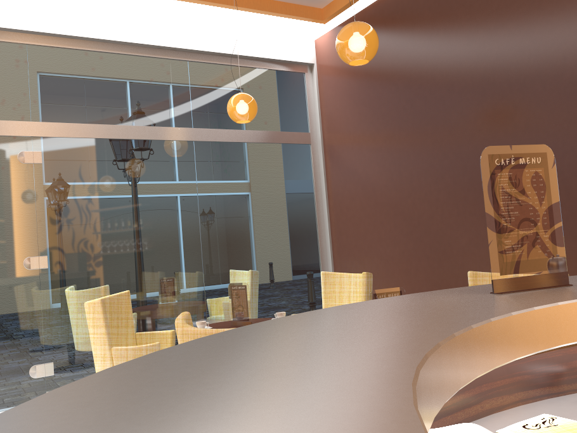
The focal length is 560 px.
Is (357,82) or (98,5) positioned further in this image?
(357,82)

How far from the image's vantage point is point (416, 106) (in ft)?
18.2

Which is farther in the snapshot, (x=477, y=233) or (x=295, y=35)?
(x=295, y=35)

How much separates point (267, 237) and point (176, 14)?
2.67m

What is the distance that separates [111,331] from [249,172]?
2.73 meters

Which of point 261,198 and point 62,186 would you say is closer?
point 62,186

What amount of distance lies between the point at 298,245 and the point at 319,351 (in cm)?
582

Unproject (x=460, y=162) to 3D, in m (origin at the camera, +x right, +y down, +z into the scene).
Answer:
(1.54, -0.48, 5.07)

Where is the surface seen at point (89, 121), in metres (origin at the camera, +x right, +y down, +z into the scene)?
(-1.99, -0.95, 5.61)

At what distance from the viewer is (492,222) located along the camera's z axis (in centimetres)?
158

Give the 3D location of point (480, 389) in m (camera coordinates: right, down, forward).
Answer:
(0.47, 0.43, 1.39)

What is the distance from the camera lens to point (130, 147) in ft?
19.0

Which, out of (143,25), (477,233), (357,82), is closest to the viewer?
(477,233)

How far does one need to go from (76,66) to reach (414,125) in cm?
342

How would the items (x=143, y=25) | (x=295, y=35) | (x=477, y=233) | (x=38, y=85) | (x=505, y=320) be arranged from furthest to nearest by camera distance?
(x=295, y=35) > (x=143, y=25) > (x=38, y=85) > (x=477, y=233) > (x=505, y=320)

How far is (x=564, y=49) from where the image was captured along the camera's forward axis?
13.2 feet

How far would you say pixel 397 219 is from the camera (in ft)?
19.2

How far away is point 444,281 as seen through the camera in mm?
5313

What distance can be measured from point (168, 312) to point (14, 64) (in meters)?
2.85

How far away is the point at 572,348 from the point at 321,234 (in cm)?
540

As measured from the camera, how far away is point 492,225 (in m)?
1.58

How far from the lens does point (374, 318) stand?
1.27 meters

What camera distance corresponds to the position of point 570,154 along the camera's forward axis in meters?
4.02
